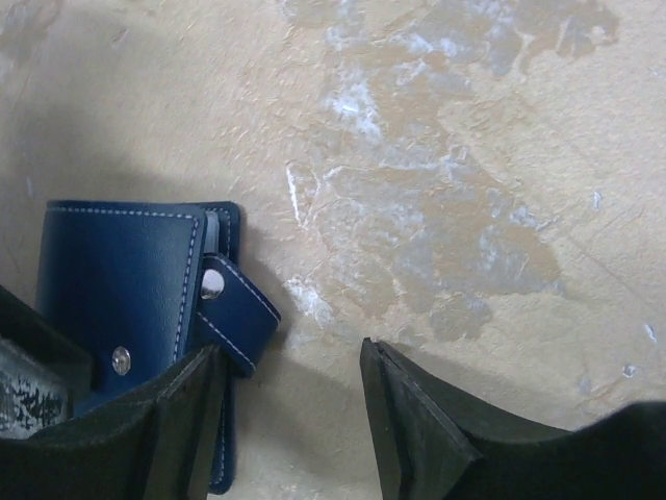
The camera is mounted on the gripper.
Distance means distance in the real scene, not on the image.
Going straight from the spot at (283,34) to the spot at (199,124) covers 0.05 m.
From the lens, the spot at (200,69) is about 0.18 m away.
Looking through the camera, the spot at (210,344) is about 0.14 m away.
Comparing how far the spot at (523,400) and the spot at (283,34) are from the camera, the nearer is the spot at (523,400).
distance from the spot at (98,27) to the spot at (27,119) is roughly 0.05 m
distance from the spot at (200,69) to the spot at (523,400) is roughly 0.17 m
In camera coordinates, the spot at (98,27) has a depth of 0.18 m.
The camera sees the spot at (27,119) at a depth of 0.18 m.
